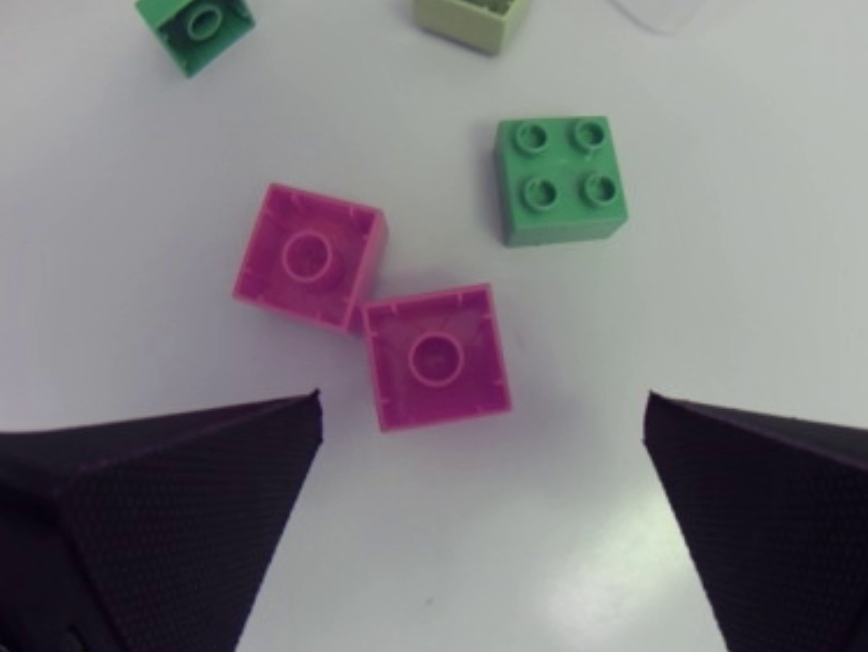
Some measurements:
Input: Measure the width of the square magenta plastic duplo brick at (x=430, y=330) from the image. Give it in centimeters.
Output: 3.1 centimeters.
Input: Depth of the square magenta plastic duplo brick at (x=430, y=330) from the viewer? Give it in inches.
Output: 4.9 inches.
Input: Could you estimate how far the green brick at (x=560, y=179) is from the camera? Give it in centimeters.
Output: 13.8 centimeters.
